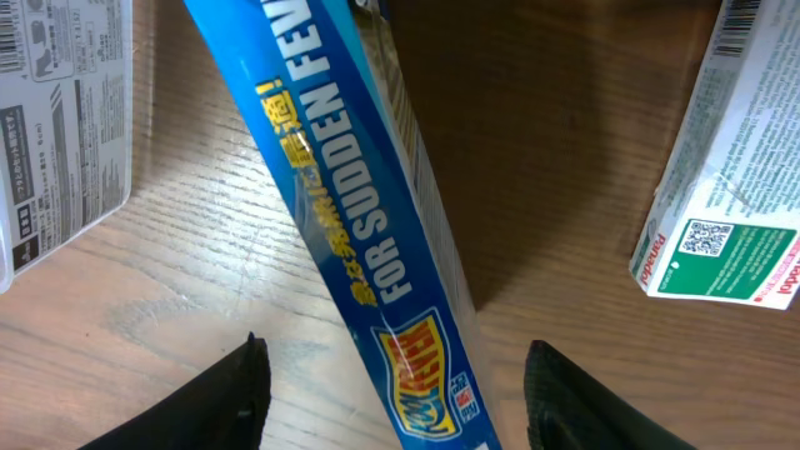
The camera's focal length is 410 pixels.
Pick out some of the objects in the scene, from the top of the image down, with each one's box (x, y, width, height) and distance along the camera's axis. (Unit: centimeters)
white and green box: [630, 0, 170, 309], 14.1 cm
white plastic container: [0, 0, 134, 292], 12.6 cm
blue box: [186, 0, 314, 450], 5.9 cm

